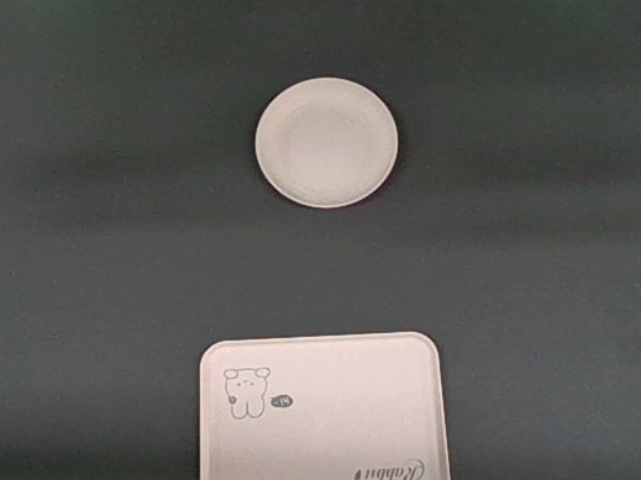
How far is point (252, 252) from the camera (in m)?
1.092
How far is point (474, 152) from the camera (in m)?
1.127
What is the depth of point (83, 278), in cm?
109.0
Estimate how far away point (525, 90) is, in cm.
116.4
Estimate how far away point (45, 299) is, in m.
1.079
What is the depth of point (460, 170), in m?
1.120
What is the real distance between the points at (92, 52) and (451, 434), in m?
0.748
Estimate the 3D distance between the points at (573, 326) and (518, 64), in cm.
38.5
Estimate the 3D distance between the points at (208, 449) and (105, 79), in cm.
55.3
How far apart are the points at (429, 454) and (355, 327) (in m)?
0.181
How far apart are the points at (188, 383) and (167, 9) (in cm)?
56.8
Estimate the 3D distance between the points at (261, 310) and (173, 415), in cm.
17.4
